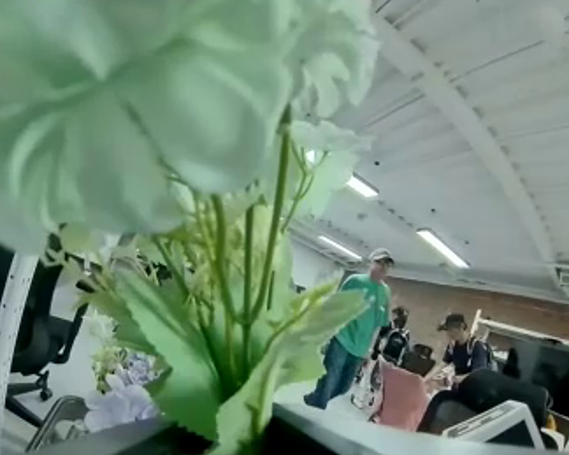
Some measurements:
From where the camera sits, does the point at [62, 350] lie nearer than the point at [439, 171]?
Yep.
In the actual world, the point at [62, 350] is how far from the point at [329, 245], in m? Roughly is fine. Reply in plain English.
The point at [329, 245] lies at a distance from the point at [62, 350] of about 4.2 m.
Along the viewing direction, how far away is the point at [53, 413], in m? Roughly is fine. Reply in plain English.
From the lens, the point at [53, 413] is about 0.3 m away.
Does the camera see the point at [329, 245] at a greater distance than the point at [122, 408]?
Yep.
